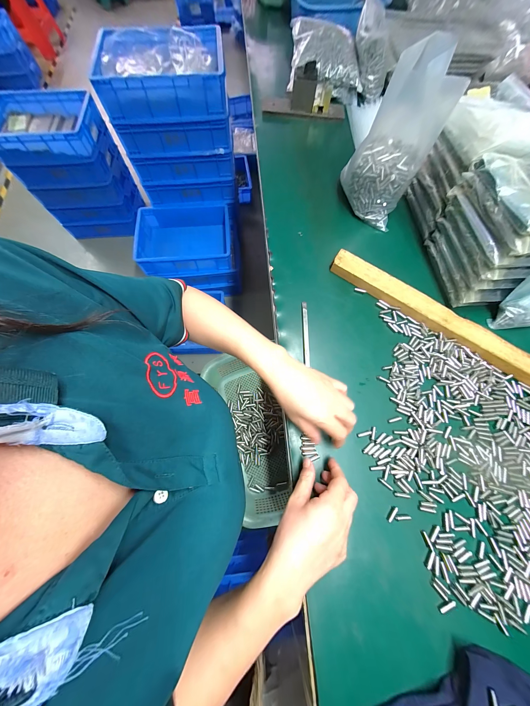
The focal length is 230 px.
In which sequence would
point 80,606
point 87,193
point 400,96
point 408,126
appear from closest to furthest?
point 80,606, point 400,96, point 408,126, point 87,193

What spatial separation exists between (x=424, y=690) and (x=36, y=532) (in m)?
0.428

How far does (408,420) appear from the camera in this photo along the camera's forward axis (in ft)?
1.164

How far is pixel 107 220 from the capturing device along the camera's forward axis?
48.81 inches

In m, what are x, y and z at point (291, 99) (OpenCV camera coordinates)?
(0.065, -0.625, 0.571)

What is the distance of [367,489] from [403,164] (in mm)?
539

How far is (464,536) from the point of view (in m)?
0.307

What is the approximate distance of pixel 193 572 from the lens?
0.181 m

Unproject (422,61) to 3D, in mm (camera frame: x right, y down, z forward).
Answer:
(224, -414, 329)

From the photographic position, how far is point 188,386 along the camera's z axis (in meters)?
0.240

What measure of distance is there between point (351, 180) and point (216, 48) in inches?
34.77

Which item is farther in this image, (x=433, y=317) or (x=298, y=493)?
(x=433, y=317)

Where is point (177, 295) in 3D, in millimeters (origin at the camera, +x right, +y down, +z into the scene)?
(-120, -79, 317)

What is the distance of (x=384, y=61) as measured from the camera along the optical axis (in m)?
0.551

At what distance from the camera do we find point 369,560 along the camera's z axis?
0.295 m

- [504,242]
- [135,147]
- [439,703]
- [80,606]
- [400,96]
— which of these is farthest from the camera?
[135,147]

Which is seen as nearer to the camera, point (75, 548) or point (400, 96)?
point (75, 548)

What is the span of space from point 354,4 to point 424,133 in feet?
1.999

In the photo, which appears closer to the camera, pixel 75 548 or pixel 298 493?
pixel 75 548

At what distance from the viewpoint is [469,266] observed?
37.5 cm

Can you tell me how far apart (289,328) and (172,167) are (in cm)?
95.9

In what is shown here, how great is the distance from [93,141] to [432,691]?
1.750 m

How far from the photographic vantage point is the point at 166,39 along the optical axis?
76.3 cm
